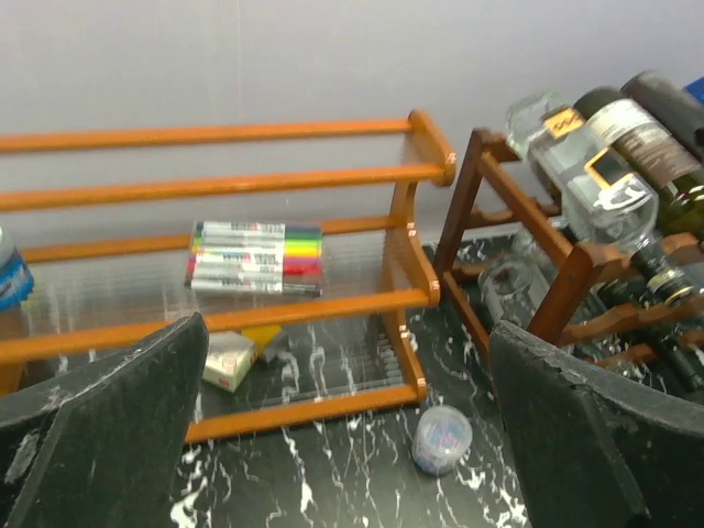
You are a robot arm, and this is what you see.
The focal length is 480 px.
camera-to-spot at pixel (514, 26) distance = 62.6cm
the spot at pixel (627, 474) depth value = 7.3cm
the spot at pixel (141, 406) range from camera = 10.5cm
camera-to-spot at pixel (382, 505) distance = 50.9cm
camera-to-spot at pixel (670, 59) distance = 72.5cm
the spot at pixel (180, 272) distance to camera = 51.3cm
